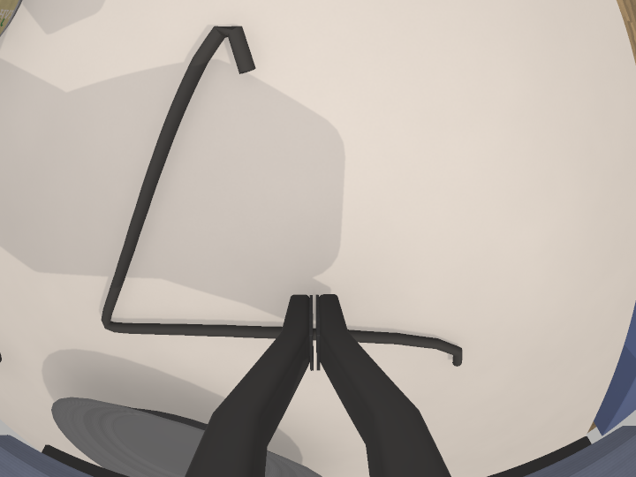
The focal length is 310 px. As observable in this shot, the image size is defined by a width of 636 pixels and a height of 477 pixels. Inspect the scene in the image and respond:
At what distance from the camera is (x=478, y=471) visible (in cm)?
24.1

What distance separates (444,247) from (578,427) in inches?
15.22

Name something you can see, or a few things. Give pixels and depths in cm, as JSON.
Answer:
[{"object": "plate", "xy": [143, 439], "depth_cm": 17.3}]

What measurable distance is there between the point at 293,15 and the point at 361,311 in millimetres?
105

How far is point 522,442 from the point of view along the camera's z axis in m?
0.21

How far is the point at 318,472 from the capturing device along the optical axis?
20.0cm

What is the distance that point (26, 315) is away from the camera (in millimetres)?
121

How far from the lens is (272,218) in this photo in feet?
0.32

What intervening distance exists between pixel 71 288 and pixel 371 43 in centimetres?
15.9

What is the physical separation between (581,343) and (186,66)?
0.839 ft

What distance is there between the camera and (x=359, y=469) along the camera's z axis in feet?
0.66

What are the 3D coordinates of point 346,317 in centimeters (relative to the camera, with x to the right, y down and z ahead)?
(1.1, 3.1, 11.8)

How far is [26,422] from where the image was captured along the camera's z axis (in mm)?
216

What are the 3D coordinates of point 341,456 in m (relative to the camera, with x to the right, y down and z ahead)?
(0.017, 0.159, 0.183)

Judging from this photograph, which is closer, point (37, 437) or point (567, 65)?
point (567, 65)

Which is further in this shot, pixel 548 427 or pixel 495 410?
pixel 548 427

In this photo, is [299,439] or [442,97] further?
[299,439]

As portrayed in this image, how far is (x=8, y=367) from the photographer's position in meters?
0.15
